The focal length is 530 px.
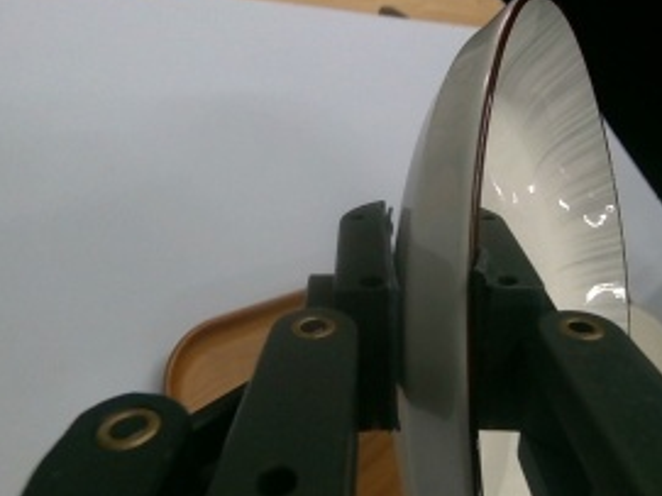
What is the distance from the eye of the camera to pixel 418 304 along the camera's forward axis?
0.088 m

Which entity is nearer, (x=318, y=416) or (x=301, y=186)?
(x=318, y=416)

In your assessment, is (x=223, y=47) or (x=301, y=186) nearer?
(x=301, y=186)

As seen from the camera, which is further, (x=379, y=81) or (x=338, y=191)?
(x=379, y=81)

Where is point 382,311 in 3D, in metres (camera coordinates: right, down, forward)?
(0.008, 0.010, 0.085)

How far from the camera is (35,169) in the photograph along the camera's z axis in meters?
0.252

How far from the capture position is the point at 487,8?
0.650 m

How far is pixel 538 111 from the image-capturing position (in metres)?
0.168

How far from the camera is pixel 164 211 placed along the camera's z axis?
0.896 feet

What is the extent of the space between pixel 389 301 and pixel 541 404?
0.028m

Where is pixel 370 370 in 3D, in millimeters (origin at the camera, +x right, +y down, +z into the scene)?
(7, 20, 86)

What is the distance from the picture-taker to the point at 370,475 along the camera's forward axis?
0.248m

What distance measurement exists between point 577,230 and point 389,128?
8.93 inches

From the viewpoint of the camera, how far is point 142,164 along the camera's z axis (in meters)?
0.280

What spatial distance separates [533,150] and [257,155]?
18.6 cm

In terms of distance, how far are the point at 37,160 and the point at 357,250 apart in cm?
21.1

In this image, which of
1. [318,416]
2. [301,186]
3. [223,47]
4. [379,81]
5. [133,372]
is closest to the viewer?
[318,416]

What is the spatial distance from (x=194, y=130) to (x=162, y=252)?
82 millimetres

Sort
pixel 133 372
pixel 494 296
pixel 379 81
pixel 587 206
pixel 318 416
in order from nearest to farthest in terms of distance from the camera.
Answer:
pixel 318 416
pixel 494 296
pixel 587 206
pixel 133 372
pixel 379 81

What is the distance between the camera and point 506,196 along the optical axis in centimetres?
16.7

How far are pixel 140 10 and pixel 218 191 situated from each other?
5.12 inches

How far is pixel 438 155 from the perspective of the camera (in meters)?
0.096

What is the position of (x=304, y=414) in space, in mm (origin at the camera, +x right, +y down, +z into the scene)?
(-3, 19, 61)
